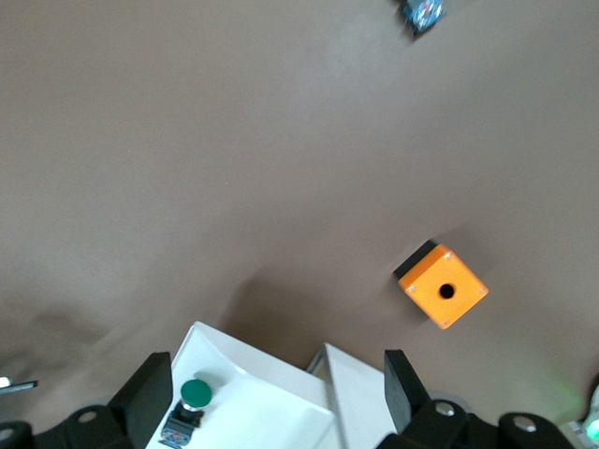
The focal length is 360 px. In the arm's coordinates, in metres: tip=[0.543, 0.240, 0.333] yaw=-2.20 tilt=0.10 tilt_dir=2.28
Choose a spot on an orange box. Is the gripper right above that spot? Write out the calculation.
Orange box: at (437, 281)
Spot straight below the gripper: (296, 219)
Offset right in the image ≈ 0.172 m
Offset up in the image ≈ -0.069 m
Image right, in the arm's axes = (cos(yaw), sin(yaw)) = (cos(-2.20), sin(-2.20)) = (-0.589, -0.808)
Image up, in the arm's axes = (-sin(yaw), cos(yaw)) = (0.808, -0.589)
Move = offset right * image right + offset up * image up = 0.172 * (-0.589, -0.808) + (-0.069) * (0.808, -0.589) = (-0.157, -0.098) m
Target = tip + move = (0.543, 0.240) + (-0.157, -0.098) = (0.386, 0.142) m
Distance to move = sqrt((-0.157)^2 + (-0.098)^2) = 0.185 m
Lined up (within 0.02 m)? 0.185 >= 0.02, so no
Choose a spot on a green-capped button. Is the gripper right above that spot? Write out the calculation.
Green-capped button: at (197, 393)
Spot straight below the gripper: (296, 219)
Offset right in the image ≈ -0.117 m
Offset up in the image ≈ -0.186 m
Image right, in the arm's axes = (cos(yaw), sin(yaw)) = (cos(-2.20), sin(-2.20)) = (-0.589, -0.808)
Image up, in the arm's axes = (-sin(yaw), cos(yaw)) = (0.808, -0.589)
Move = offset right * image right + offset up * image up = -0.117 * (-0.589, -0.808) + (-0.186) * (0.808, -0.589) = (-0.081, 0.204) m
Target = tip + move = (0.543, 0.240) + (-0.081, 0.204) = (0.462, 0.444) m
Distance to move = sqrt((-0.081)^2 + 0.204^2) = 0.219 m
Lined up (within 0.02 m)? 0.219 >= 0.02, so no
